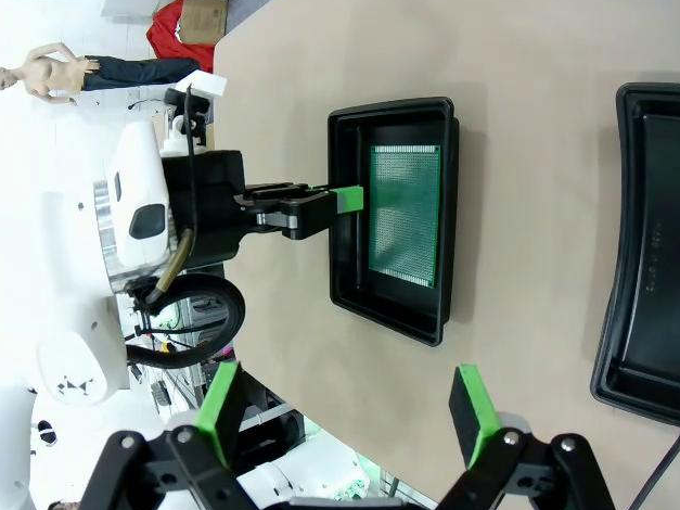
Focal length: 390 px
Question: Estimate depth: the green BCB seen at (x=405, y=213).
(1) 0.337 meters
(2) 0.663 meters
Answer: (1) 0.337 meters

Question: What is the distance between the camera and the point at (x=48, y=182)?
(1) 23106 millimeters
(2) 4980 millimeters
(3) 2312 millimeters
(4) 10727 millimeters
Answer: (3) 2312 millimeters

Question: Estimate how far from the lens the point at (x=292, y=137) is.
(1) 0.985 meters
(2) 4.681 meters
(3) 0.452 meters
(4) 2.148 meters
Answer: (3) 0.452 meters

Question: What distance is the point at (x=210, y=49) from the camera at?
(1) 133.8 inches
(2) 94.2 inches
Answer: (2) 94.2 inches

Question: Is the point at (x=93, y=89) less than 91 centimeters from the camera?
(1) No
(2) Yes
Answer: (1) No

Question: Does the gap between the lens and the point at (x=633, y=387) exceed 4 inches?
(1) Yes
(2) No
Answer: (1) Yes

